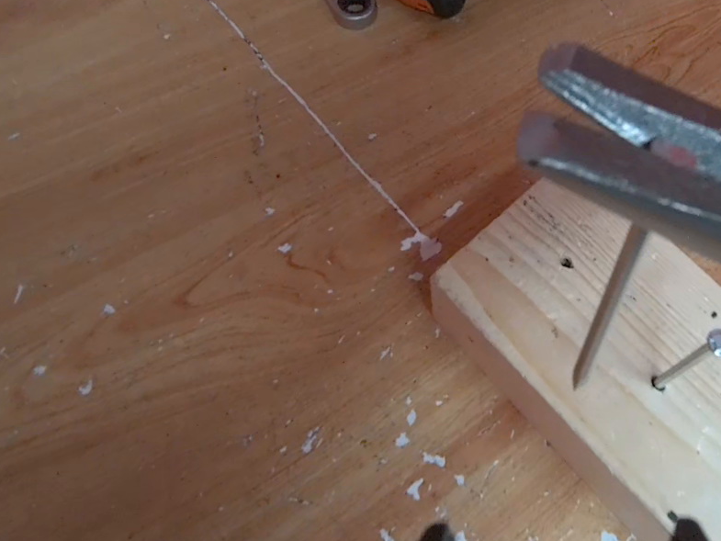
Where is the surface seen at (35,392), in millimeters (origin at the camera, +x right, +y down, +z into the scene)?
(-106, 38, 270)

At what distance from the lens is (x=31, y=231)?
11.72 inches

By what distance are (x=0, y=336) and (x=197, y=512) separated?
9.8 cm

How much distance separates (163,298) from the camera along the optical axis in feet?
0.917

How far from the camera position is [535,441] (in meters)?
0.235

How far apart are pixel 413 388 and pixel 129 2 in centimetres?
23.3

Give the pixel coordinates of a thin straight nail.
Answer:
(609, 301)

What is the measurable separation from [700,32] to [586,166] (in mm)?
305

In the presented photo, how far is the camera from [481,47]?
1.037 ft

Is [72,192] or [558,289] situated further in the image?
[72,192]

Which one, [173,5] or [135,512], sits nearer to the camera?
[135,512]

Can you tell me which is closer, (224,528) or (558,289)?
(558,289)

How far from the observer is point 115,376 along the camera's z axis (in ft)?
0.882

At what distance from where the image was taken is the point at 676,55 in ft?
0.990

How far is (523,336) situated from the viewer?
0.211 meters

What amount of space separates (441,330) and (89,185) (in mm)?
158

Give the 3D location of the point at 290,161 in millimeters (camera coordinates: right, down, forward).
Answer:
(-28, -47, 299)

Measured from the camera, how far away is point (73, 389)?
0.269 m

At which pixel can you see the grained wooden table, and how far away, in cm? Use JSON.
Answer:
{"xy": [3, 242], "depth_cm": 29.8}
